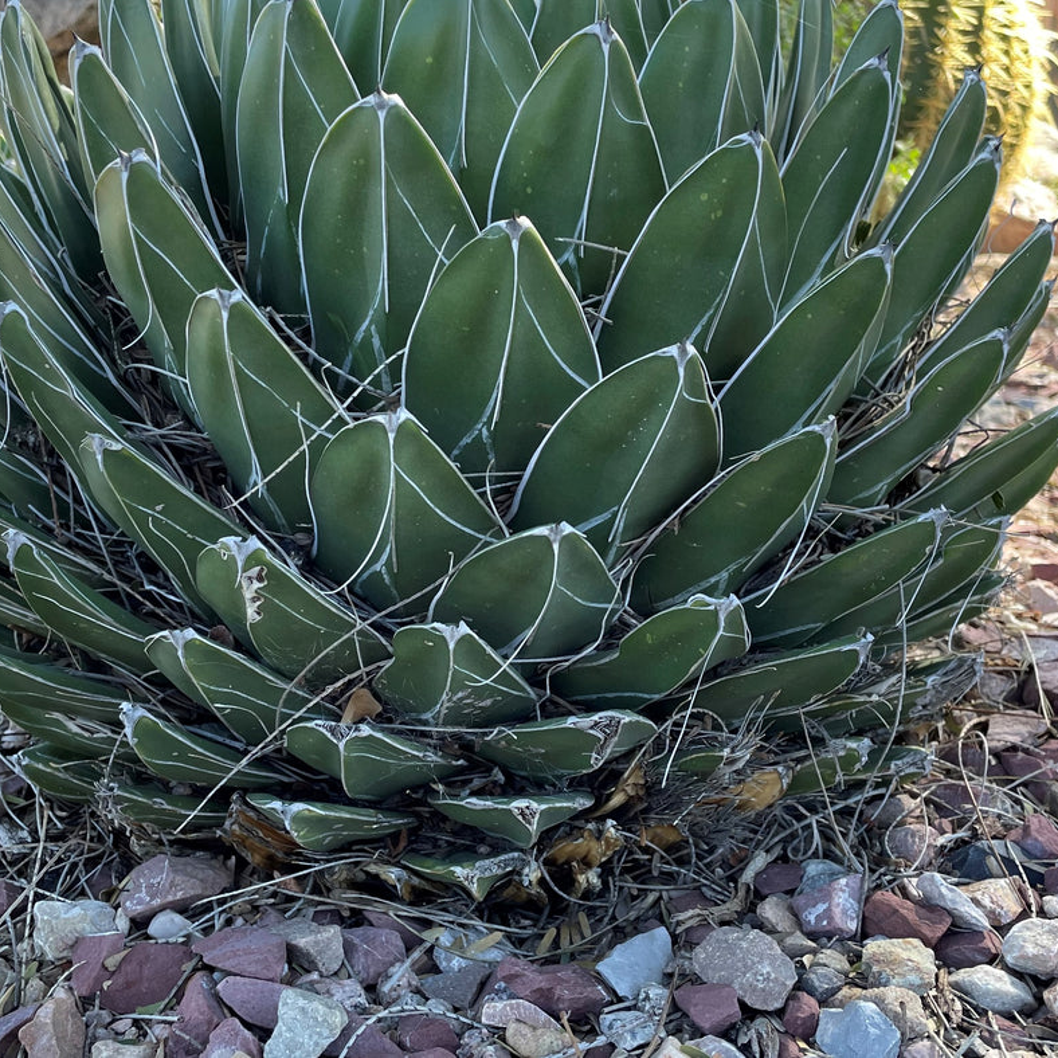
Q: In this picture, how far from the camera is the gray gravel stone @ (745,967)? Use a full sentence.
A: The gray gravel stone @ (745,967) has a depth from the camera of 71.8 centimetres.
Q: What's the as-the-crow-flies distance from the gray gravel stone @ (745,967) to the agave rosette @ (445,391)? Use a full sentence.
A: The gray gravel stone @ (745,967) and the agave rosette @ (445,391) sit about 23.9 centimetres from each other.
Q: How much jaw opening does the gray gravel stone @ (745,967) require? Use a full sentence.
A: The gray gravel stone @ (745,967) measures 2.5 centimetres across.
